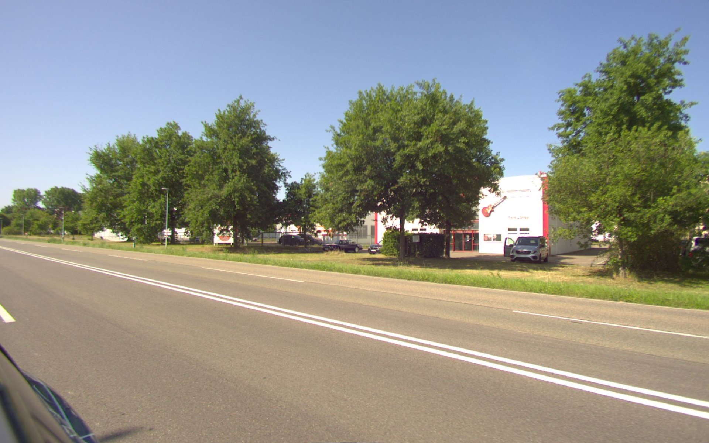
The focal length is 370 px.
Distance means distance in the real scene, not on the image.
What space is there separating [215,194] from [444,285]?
2545 centimetres

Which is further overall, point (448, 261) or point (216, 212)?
point (216, 212)

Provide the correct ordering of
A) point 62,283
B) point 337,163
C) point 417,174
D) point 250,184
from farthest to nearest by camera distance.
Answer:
point 250,184
point 337,163
point 417,174
point 62,283

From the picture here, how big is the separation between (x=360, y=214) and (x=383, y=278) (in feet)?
26.0

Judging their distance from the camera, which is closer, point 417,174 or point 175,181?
point 417,174

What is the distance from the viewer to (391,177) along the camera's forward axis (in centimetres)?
1940

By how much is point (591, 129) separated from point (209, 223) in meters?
30.9

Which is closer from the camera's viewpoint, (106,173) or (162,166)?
(162,166)

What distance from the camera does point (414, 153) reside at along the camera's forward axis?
17.9 metres

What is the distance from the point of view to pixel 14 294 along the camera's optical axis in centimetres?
886

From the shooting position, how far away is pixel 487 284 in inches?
415

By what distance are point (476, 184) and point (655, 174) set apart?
8323 mm

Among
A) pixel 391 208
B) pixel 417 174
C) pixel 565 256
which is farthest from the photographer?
pixel 565 256

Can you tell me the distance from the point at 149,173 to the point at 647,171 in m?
45.0

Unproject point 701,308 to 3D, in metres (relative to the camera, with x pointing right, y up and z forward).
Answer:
(7.27, -1.77, 7.58)

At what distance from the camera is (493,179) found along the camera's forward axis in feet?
66.4

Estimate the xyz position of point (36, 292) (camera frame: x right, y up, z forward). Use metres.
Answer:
(-7.57, -1.71, 8.92)

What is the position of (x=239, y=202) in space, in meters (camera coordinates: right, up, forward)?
(-9.68, 1.48, 32.40)

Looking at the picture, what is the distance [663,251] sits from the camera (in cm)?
1841

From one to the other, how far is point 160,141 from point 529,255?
42.3 m

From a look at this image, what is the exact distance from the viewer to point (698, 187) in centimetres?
1351

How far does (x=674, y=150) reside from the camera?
1353 centimetres

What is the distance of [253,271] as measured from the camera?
14.2 meters
